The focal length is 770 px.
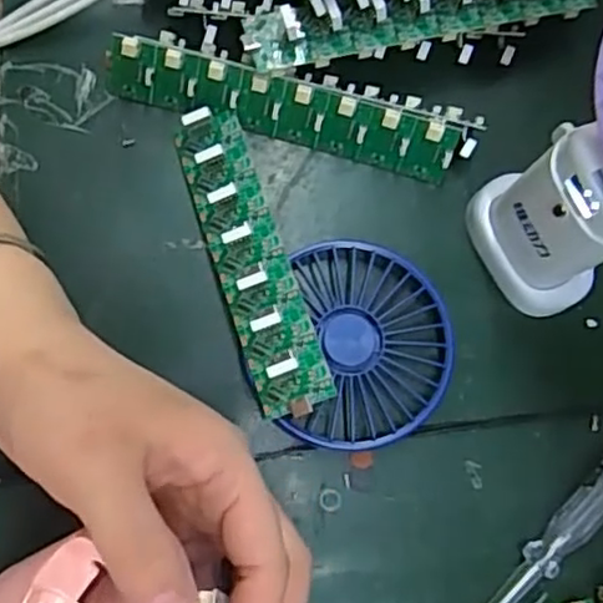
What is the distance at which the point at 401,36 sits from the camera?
13.08 inches

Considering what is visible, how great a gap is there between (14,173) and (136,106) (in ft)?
0.208

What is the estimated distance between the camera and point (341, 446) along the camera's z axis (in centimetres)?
31.8

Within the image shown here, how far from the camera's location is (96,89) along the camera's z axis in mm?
349

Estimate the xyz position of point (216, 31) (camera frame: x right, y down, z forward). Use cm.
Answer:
(-3.9, -12.3, 34.4)

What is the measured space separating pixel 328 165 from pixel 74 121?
119 millimetres

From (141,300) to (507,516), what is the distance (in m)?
0.178

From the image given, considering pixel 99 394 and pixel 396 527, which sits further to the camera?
pixel 396 527

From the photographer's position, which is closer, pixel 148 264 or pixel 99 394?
pixel 99 394

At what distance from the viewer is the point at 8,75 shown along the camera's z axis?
346 mm

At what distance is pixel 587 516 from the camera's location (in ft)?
1.049

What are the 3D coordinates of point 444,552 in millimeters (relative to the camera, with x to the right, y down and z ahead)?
(57, 101, 318)

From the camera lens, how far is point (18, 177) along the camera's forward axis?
33.8 centimetres

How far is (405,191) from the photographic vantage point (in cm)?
35.4

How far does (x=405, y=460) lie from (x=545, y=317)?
89mm

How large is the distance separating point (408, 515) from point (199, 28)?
232mm

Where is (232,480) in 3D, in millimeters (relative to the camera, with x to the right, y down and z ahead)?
(-24, 60, 262)

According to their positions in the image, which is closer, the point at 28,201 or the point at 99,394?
the point at 99,394

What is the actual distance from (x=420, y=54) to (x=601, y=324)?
0.480ft

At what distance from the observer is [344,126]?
341mm

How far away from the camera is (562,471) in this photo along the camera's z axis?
331 millimetres
